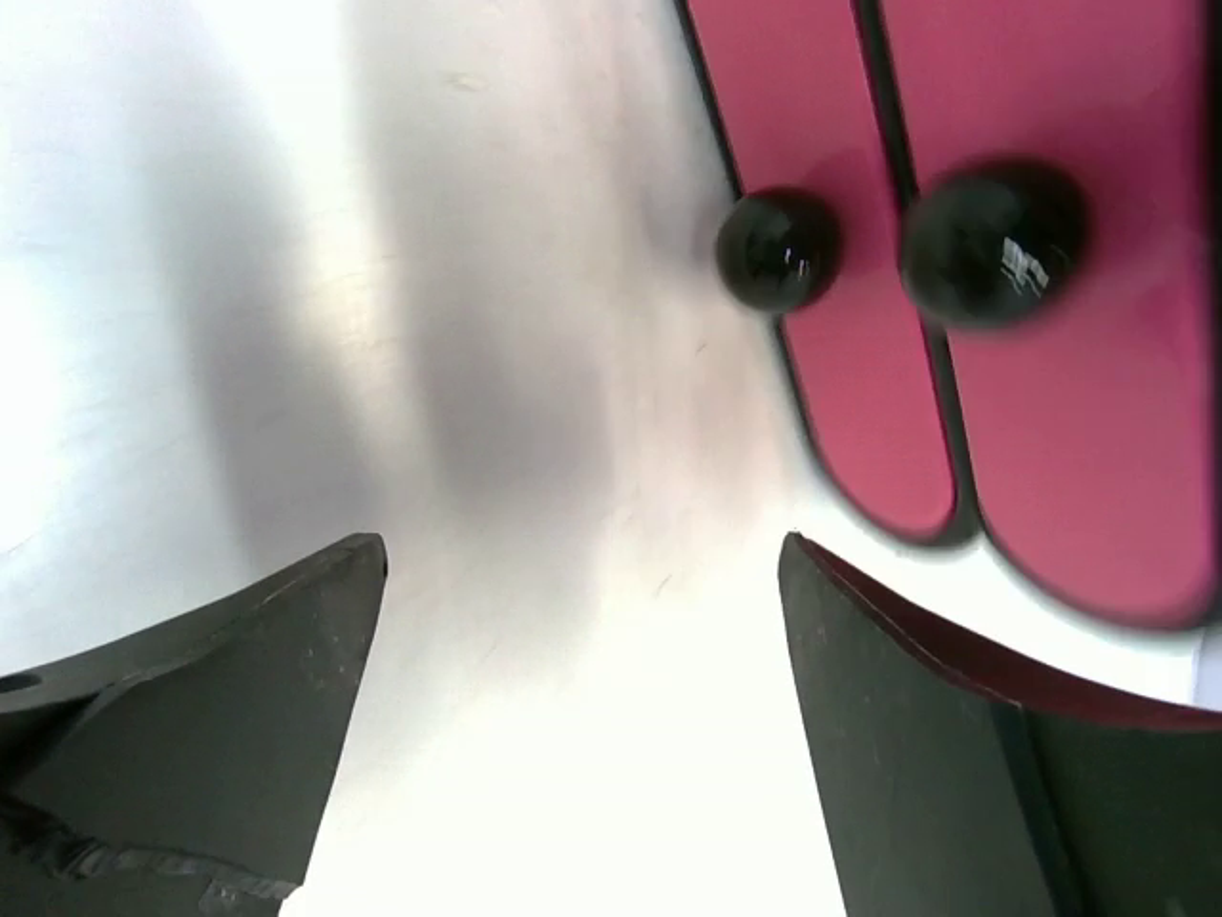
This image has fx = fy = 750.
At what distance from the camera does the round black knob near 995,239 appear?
11.4 cm

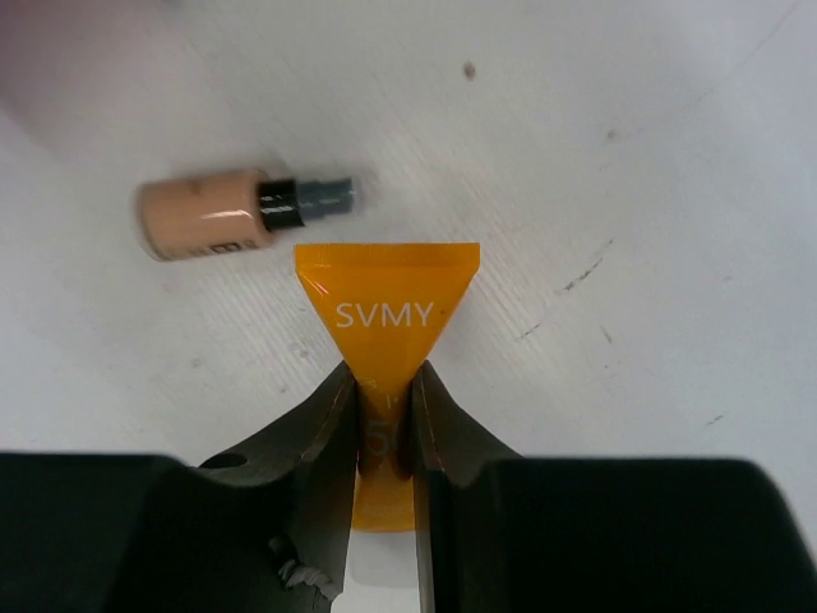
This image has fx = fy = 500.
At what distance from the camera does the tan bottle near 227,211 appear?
20.9 cm

